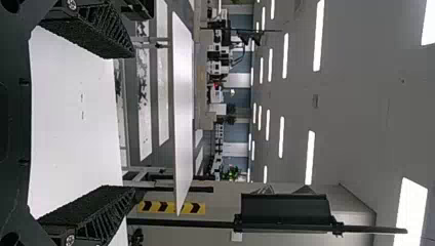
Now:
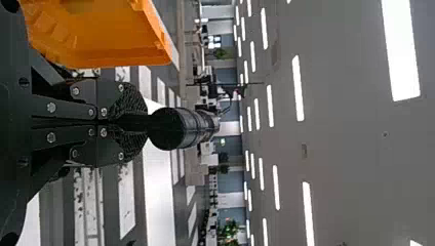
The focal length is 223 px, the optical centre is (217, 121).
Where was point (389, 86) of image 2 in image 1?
[419, 28]
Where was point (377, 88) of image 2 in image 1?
[405, 32]
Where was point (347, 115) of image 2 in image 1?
[366, 63]
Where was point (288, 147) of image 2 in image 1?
[299, 98]
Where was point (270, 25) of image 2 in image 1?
out of view
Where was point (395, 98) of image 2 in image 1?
[424, 42]
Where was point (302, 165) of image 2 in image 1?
[310, 115]
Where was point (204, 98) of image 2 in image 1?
[217, 45]
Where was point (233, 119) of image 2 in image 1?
[244, 71]
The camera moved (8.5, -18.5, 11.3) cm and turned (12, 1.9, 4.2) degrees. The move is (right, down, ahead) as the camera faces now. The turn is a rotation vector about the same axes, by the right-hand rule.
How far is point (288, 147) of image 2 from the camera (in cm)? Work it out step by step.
Match in image 1: (299, 98)
Lens distortion: small
Corrected for the turn = (299, 98) rotated by (-12, -1.9, -4.2) degrees = (290, 139)
Parallax in y = 139 − 147 = -8 px, too small to triangulate
Depth ≈ 520.7 cm
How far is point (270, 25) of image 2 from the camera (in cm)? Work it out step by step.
Match in image 1: out of view, so can't triangulate
Depth ≈ 623.4 cm
